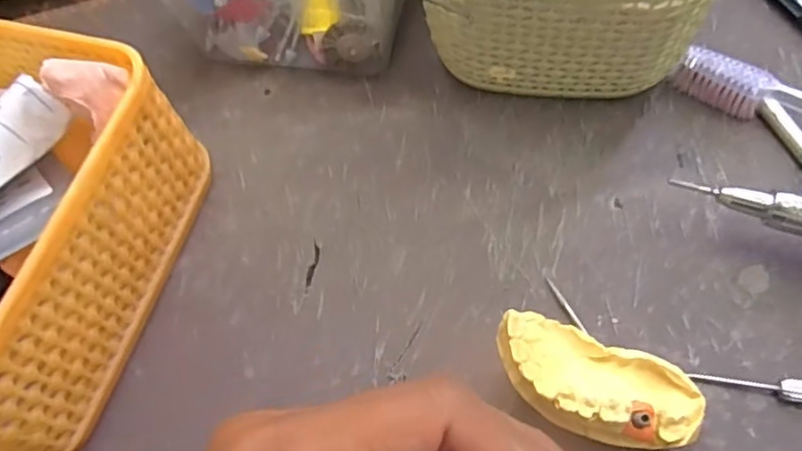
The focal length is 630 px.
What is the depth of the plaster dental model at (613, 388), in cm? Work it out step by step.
Edge pixels: (496, 340), (704, 417)
Physical size ≈ 7.1 cm
Size in pixels = √((704 - 496)² + (417 - 340)²) = 222 px
Distance = focal length · physical size / size in pixels = 630 · 7.1 / 222 = 20.1 cm
